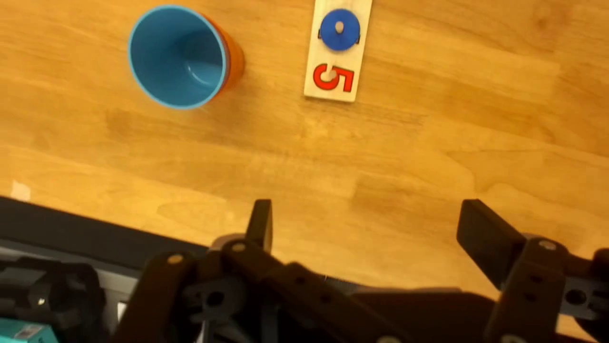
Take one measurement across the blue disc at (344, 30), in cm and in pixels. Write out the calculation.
Real span: about 3.9 cm
Edges: (319, 30), (359, 30)
Span in the image = 359 - 319 = 40 px
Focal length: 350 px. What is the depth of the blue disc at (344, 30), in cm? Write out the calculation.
Depth = focal length * real span / span in the image = 350 * 3.9 / 40 = 34.1 cm
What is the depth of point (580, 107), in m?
0.356
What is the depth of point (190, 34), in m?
0.343
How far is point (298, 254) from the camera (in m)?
0.435
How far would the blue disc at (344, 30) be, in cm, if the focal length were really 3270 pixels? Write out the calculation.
Depth = focal length * real span / span in the image = 3270 * 3.9 / 40 = 318.8 cm
